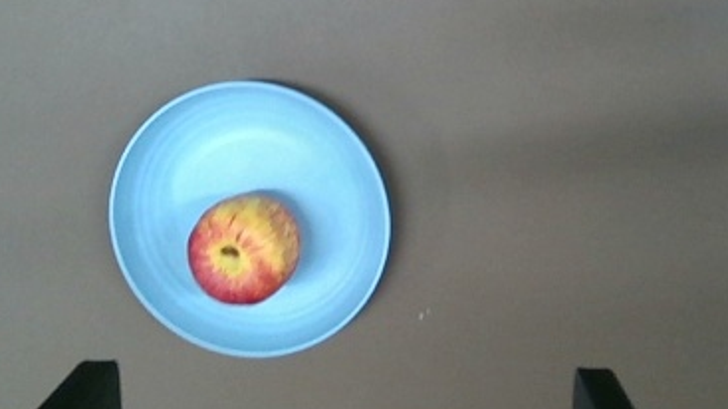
The real-world width of the blue plate located at (334, 153) is close to 20 cm.
The breadth of the apple located at (242, 245) is about 7 cm.
Taking depth into account, the blue plate located at (334, 153) and the apple located at (242, 245) are 9 cm apart.
